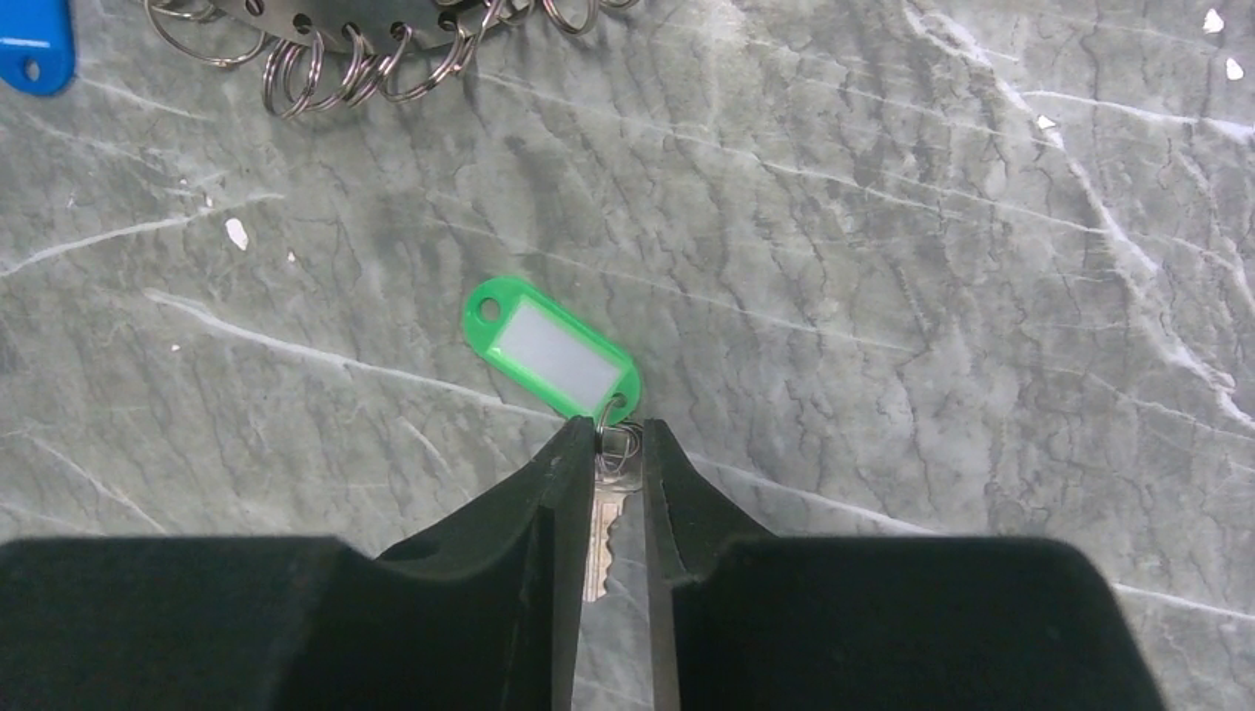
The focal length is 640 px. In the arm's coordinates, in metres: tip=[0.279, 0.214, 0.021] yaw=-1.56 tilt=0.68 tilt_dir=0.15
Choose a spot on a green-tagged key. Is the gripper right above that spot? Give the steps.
Green-tagged key: pixel (524, 334)
Where the gripper would land: (621, 417)
Offset right in the picture ≈ -0.024 m
Offset up in the picture ≈ 0.021 m
Picture right, in the arm's axes = (cos(yaw), sin(yaw)) = (cos(-1.56), sin(-1.56)) = (0.011, -1.000)
Picture up, in the arm's axes = (-sin(yaw), cos(yaw)) = (1.000, 0.011)
Move = offset right × picture right + offset up × picture up = -0.024 × (0.011, -1.000) + 0.021 × (1.000, 0.011) = (0.021, 0.024) m
Goal = tip + move = (0.279, 0.214) + (0.021, 0.024) = (0.300, 0.238) m
Distance to move = √(0.021² + 0.024²) = 0.032 m
Lined up (within 0.02 m)? 0.032 ≥ 0.02, so no
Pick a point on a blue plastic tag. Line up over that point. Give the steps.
Blue plastic tag: pixel (37, 40)
Where the gripper would land: (621, 417)
Offset right in the picture ≈ -0.143 m
Offset up in the picture ≈ 0.092 m
Picture right, in the arm's axes = (cos(yaw), sin(yaw)) = (cos(-1.56), sin(-1.56)) = (0.011, -1.000)
Picture up, in the arm's axes = (-sin(yaw), cos(yaw)) = (1.000, 0.011)
Move = offset right × picture right + offset up × picture up = -0.143 × (0.011, -1.000) + 0.092 × (1.000, 0.011) = (0.090, 0.144) m
Goal = tip + move = (0.279, 0.214) + (0.090, 0.144) = (0.369, 0.358) m
Distance to move = √(0.090² + 0.144²) = 0.170 m
Lined up before the move (within 0.02 m)? 0.170 ≥ 0.02, so no
